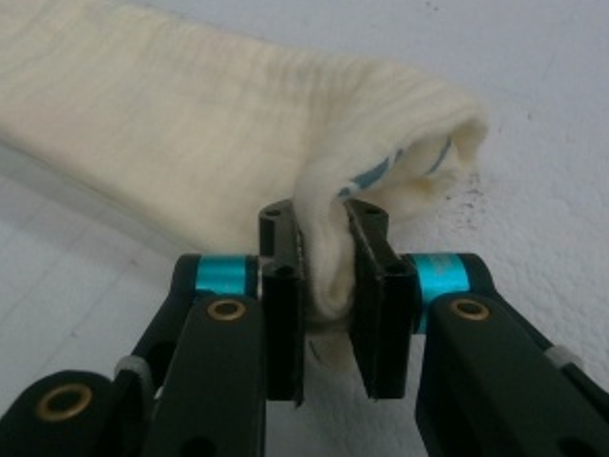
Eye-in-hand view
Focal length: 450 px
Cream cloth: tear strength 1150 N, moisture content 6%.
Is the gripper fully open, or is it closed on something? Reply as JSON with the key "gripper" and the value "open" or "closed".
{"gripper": "closed"}

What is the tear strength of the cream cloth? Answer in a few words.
1150 N

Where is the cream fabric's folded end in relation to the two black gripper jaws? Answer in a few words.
Between the two jaws

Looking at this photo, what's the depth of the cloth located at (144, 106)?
The camera is 13.0 cm from the cloth located at (144, 106).

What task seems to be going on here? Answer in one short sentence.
The gripper seems to be picking up or folding a cream cloth.

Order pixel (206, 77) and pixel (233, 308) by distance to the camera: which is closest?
Pixel (233, 308) is in front.

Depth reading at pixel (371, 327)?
7.7 cm or so.

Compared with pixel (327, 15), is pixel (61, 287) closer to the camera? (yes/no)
Yes

